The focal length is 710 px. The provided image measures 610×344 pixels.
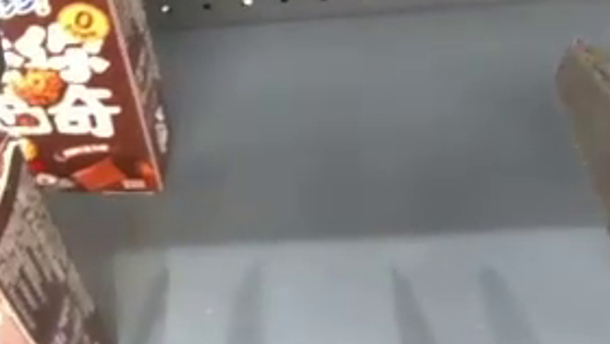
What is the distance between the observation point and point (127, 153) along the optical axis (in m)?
0.35

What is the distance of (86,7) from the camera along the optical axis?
0.28 m

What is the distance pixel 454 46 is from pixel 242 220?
0.18m

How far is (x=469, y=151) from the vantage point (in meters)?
0.40

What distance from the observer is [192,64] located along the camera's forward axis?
0.44m

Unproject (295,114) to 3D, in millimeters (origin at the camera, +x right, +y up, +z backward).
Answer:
(-7, 34, -412)

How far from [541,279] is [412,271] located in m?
0.06

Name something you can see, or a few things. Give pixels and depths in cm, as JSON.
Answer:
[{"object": "upright brown box", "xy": [38, 53], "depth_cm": 29.3}]

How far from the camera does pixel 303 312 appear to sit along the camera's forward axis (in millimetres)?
336

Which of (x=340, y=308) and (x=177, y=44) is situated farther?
(x=177, y=44)

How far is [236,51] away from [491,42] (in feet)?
0.52

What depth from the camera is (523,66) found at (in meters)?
0.43

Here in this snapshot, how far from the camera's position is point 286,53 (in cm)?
44.4

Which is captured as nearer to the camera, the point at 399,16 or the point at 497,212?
the point at 497,212

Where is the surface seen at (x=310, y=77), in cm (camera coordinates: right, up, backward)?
(0.2, 5.8, -43.1)

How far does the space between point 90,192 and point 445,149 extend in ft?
0.63

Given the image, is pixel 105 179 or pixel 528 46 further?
pixel 528 46

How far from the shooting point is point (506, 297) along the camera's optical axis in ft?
1.12
